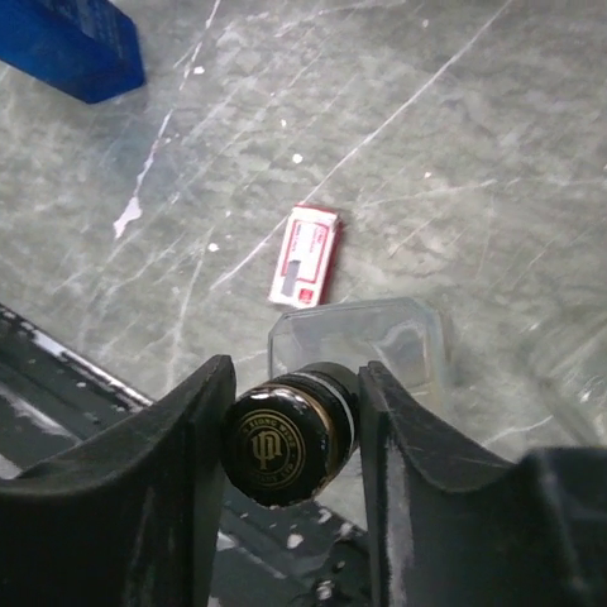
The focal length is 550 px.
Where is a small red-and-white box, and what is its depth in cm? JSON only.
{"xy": [305, 257], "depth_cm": 39.6}
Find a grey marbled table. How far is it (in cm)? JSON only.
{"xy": [482, 152], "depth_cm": 37.8}
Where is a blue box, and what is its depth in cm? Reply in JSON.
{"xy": [46, 36], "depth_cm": 36.1}
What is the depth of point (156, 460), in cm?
7.9
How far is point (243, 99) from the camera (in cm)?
42.5
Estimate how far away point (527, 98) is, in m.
0.370
